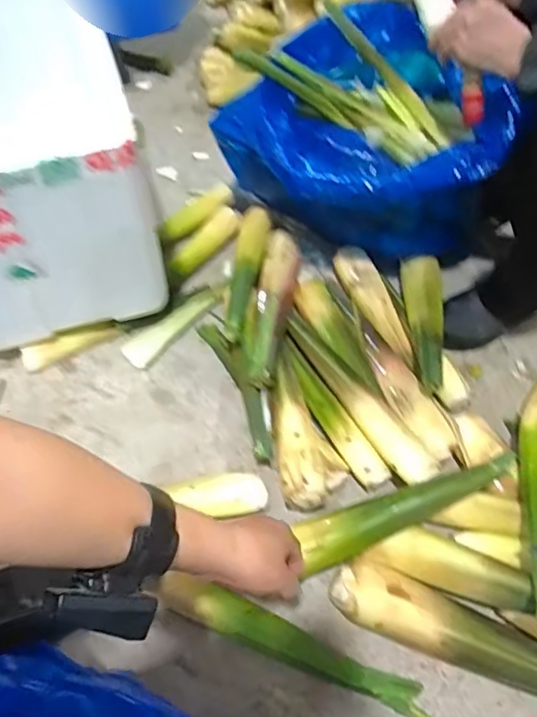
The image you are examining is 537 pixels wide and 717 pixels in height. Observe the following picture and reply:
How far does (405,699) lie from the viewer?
578 mm

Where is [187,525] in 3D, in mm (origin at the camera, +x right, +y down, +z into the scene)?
(-59, 121, 385)

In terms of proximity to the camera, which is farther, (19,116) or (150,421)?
(19,116)

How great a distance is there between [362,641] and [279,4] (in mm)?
1180

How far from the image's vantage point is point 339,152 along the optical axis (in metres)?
0.78

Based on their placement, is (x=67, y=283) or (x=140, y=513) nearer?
(x=140, y=513)

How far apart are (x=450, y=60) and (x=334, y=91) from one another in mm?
173

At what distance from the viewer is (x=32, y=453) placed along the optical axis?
0.28 m

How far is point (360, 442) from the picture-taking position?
71.8 centimetres

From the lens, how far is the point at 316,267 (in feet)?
3.05

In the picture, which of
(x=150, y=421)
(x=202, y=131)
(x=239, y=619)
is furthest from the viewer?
(x=202, y=131)

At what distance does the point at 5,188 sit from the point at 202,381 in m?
0.36

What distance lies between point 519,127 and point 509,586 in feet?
1.97

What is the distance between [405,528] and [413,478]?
6.2 centimetres

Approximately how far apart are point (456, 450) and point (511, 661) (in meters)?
0.25

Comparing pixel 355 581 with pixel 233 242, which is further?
pixel 233 242

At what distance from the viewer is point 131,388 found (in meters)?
0.79

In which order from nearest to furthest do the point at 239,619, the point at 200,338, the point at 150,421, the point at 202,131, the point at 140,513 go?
the point at 140,513 → the point at 239,619 → the point at 150,421 → the point at 200,338 → the point at 202,131

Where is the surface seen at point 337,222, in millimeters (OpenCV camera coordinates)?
(115, -225, 909)

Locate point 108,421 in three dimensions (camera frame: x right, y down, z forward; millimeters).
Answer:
(-227, 89, 761)

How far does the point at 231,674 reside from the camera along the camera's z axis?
59.6cm

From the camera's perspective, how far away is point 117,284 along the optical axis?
73.0 cm

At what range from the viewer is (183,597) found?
592 mm
